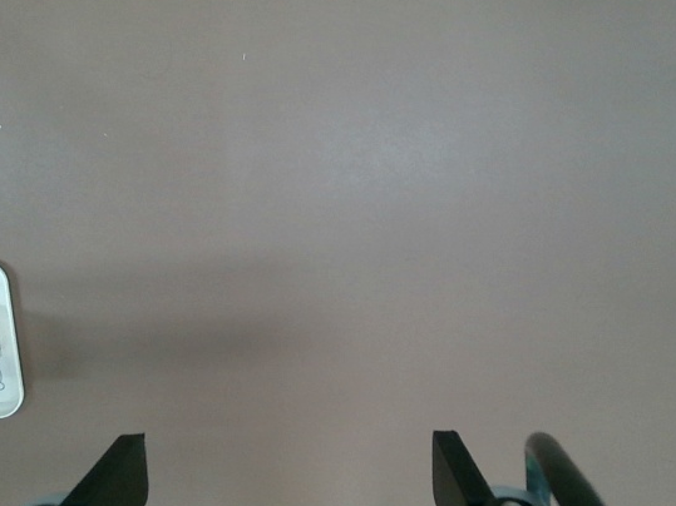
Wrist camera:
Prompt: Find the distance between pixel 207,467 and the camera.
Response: roughly 0.683 m

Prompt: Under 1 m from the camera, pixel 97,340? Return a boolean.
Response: true

